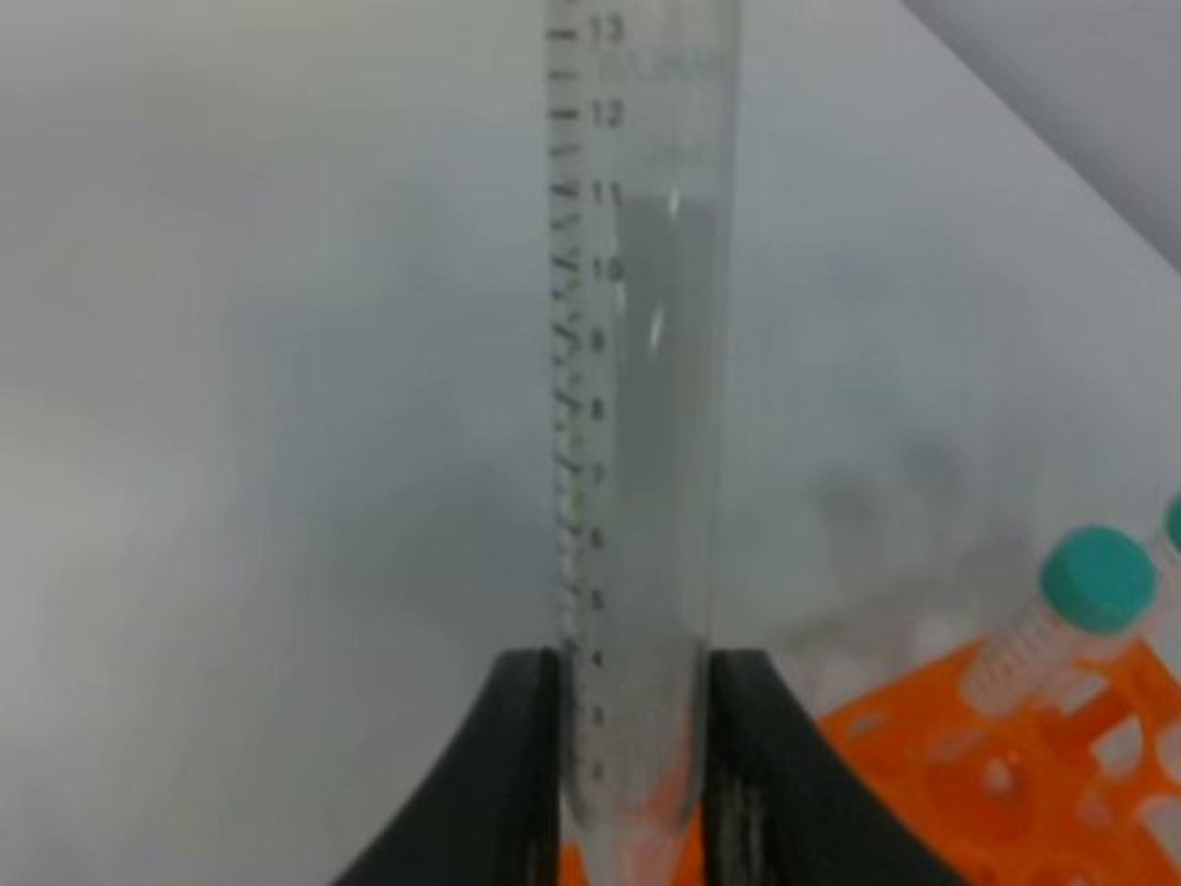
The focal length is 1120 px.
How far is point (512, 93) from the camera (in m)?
0.452
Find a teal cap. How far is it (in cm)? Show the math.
Position in the image: (1097, 576)
Edge pixels: (1061, 617), (1136, 543)
Span in the image = √((1136 − 1061)² + (617 − 543)²) = 105 px
True span ≈ 2.2 cm
Depth = focal length × true span / span in the image = 1120 × 2.2 / 105 = 23.5 cm
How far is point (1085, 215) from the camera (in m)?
0.474
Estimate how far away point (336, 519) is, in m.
0.338
